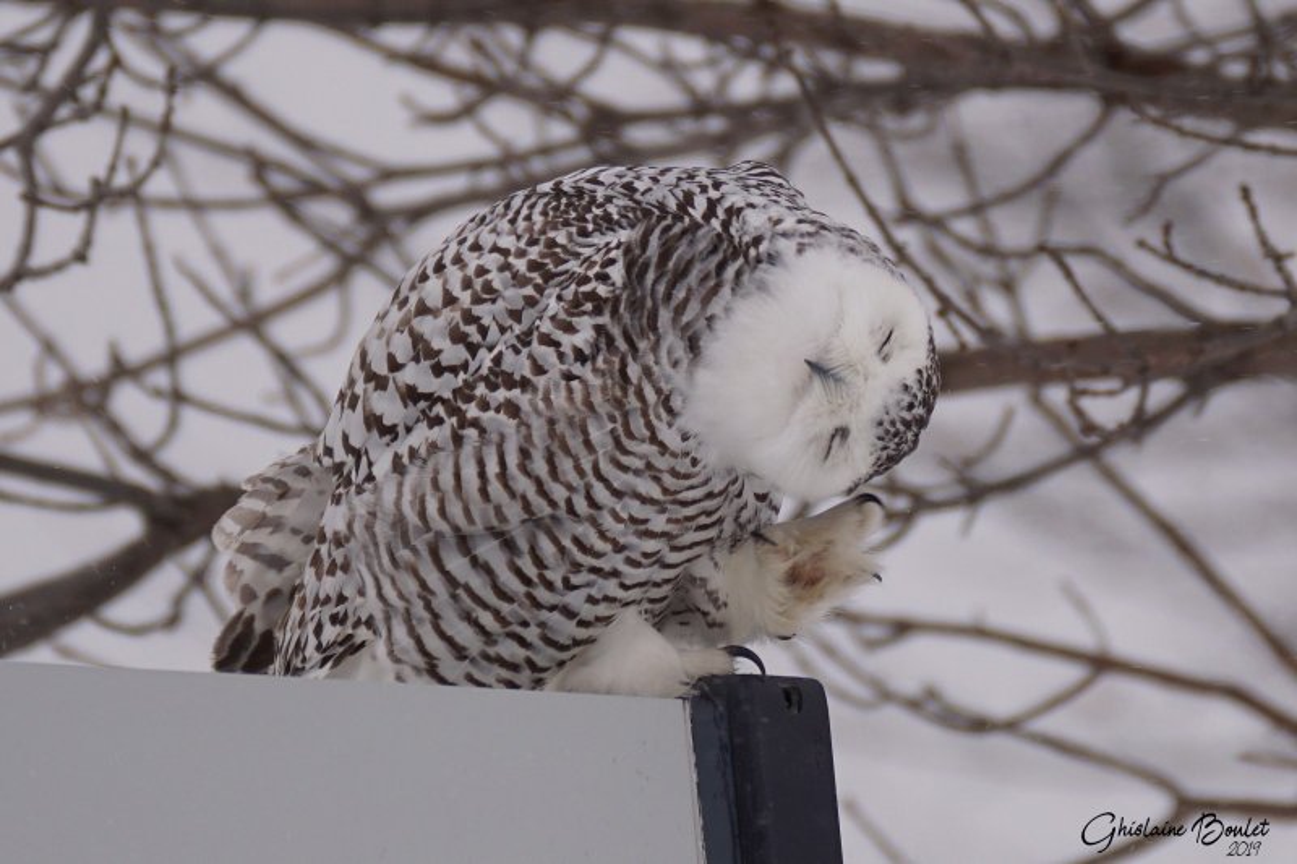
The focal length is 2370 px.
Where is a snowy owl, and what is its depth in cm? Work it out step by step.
Location: (589, 444)
Edge pixels: (219, 639), (910, 289)
Apparent size = sqrt((910 - 219)**2 + (639 - 289)**2) = 775 px
True size ~ 43.0 cm
Depth = focal length * true size / apparent size = 2370 * 43.0 / 775 = 131.5 cm
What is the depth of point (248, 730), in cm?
105.0
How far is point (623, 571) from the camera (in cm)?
131.1
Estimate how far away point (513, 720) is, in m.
1.149
